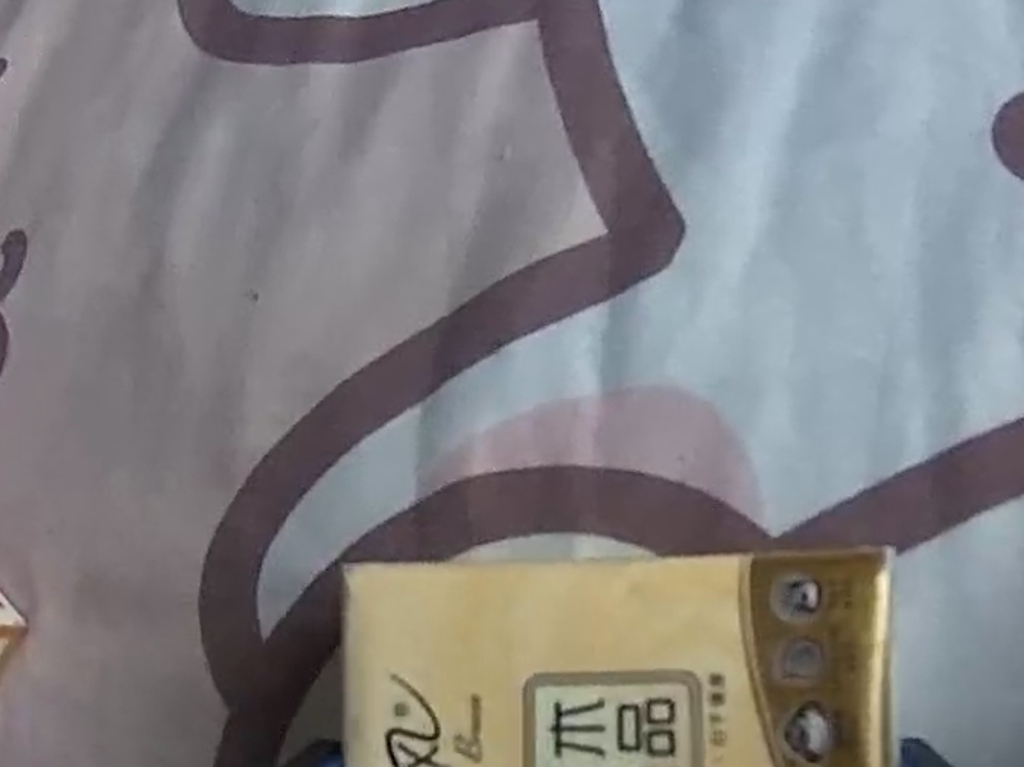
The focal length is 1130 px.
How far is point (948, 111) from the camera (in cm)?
17.7
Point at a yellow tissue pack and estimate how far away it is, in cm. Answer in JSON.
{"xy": [589, 755], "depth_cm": 12.1}
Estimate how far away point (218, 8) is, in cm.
21.4
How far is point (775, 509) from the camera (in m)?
0.168
